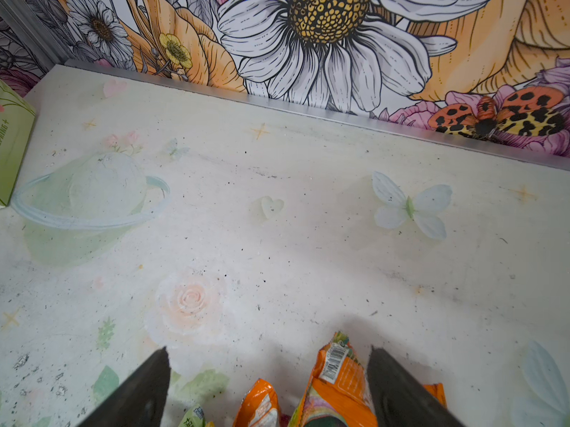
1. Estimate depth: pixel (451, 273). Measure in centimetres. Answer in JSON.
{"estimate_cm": 29.8}
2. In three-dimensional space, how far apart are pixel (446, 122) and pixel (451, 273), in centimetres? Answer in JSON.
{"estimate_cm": 23.0}
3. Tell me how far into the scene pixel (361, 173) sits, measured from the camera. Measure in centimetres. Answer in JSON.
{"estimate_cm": 36.4}
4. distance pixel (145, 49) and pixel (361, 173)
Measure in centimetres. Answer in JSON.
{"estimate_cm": 47.3}
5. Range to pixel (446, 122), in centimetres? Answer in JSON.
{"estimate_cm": 40.0}
